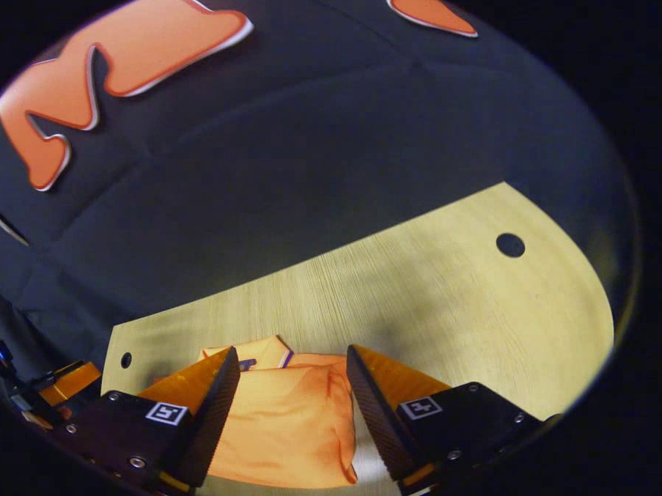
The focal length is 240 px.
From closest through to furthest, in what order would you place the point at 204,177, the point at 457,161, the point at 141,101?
1. the point at 141,101
2. the point at 204,177
3. the point at 457,161

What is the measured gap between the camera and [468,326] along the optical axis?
24.6 cm

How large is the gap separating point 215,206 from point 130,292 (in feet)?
1.05

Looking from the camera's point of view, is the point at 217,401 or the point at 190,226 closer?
the point at 217,401

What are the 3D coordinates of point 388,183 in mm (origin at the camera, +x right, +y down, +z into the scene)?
(85, -102, 316)

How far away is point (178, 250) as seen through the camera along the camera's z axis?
0.30 m

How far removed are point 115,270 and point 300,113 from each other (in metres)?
0.42

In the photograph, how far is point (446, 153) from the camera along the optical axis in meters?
0.29

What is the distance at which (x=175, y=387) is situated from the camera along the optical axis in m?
0.08

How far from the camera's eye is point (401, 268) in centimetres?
34.3

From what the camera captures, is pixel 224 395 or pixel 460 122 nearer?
pixel 224 395

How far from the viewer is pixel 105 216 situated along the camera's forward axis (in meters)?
0.21

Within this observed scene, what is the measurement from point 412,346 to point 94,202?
0.46 m

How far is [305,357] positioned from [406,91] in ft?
1.30

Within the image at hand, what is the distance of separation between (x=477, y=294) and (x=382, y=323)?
142mm

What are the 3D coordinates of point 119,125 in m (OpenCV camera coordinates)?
(-0.208, -0.153, 0.136)

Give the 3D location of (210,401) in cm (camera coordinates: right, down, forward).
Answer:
(-4.9, 7.9, 7.4)

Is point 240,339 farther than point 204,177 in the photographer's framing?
Yes

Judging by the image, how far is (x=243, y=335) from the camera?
330 mm

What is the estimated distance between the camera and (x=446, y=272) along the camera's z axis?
31.3 cm

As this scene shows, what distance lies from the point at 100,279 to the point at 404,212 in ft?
1.95

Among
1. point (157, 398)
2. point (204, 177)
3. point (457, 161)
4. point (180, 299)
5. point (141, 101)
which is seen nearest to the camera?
point (157, 398)

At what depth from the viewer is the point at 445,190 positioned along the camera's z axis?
1.176ft
